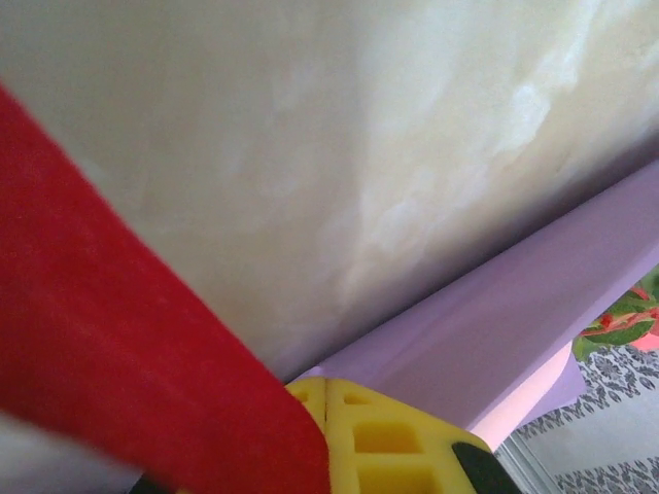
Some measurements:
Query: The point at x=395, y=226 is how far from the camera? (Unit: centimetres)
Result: 9.4cm
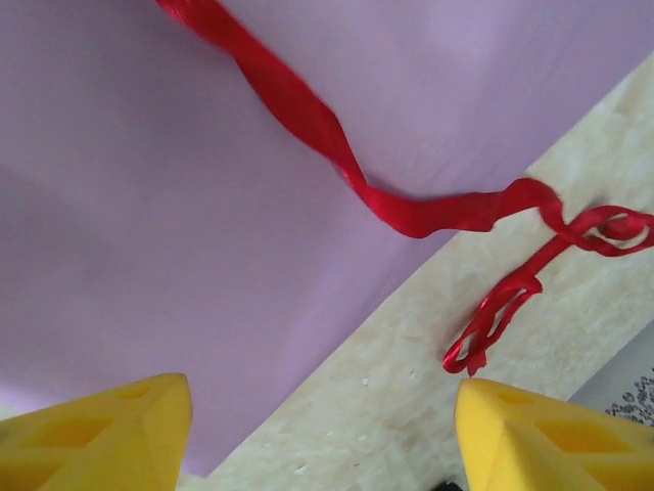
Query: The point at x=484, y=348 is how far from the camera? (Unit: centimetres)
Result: 33.5cm
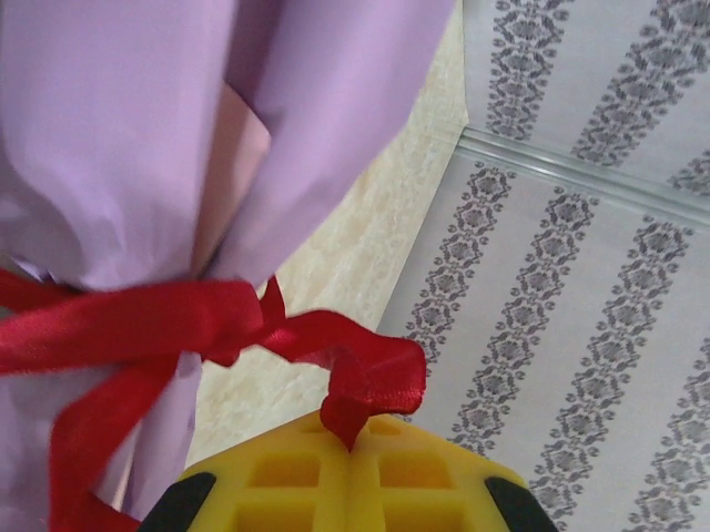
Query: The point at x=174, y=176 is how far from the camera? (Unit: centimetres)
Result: 11.0cm
